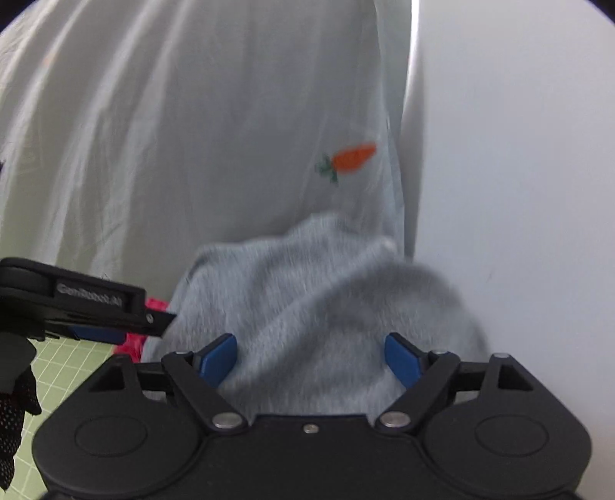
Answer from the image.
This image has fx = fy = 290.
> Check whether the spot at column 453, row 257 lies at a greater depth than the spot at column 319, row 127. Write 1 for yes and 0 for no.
0
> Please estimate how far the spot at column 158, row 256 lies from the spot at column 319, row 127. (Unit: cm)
22.8cm
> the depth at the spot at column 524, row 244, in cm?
13.4cm
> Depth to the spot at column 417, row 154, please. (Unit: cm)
25.1cm
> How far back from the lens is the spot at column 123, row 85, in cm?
20.6cm
